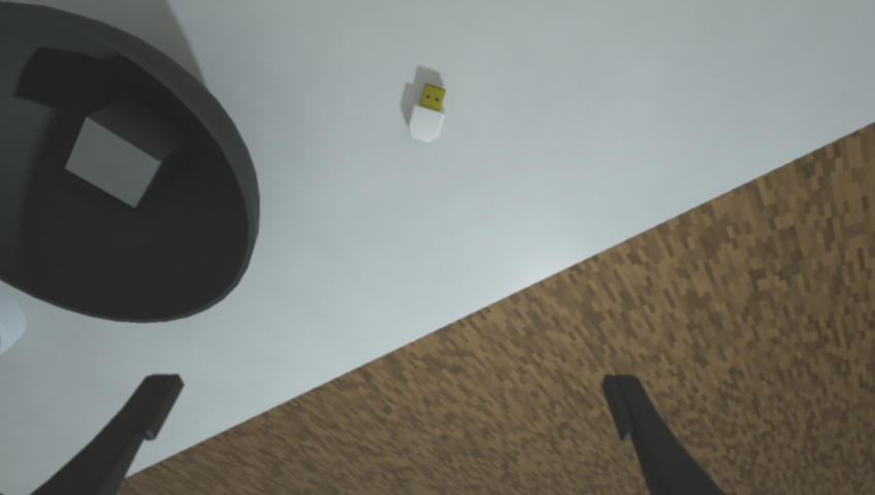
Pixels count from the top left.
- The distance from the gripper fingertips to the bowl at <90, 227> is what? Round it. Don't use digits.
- Eleven inches
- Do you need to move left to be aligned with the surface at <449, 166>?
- No
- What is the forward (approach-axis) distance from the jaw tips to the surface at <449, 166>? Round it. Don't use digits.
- Seven inches
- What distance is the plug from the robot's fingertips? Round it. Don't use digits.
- Seven inches
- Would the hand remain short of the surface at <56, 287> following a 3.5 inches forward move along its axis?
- Yes
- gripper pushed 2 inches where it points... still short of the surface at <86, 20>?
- Yes
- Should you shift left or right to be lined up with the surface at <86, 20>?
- Left
